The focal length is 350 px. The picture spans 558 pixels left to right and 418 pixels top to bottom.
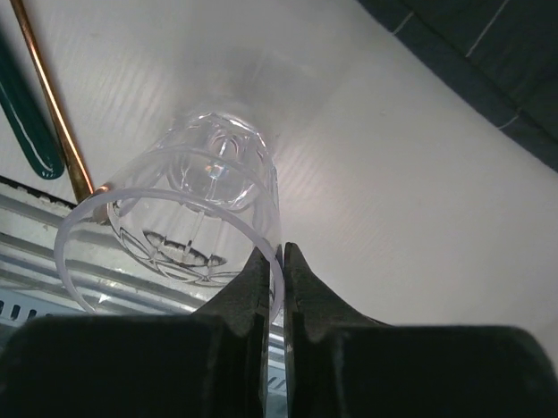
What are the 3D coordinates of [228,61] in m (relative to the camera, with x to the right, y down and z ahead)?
(-0.026, -0.075, 0.176)

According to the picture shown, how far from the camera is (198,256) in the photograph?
0.242 m

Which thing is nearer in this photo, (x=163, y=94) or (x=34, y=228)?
(x=163, y=94)

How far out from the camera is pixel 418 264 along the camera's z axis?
266 millimetres

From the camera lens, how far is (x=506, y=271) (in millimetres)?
278

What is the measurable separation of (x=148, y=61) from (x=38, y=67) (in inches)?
2.05

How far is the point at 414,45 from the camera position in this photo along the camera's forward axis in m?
0.167

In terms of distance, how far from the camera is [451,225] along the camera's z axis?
24.6 cm

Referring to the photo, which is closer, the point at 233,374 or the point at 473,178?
the point at 233,374

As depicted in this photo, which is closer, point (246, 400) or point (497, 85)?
point (246, 400)

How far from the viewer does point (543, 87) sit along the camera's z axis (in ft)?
0.612

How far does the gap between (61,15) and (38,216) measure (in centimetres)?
12.2

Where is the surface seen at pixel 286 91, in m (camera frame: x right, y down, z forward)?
(0.004, -0.063, 0.186)

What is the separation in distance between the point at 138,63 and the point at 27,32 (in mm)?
48

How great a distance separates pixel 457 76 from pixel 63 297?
11.58 inches

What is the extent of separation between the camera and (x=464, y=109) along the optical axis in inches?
7.81

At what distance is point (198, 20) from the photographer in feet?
0.539
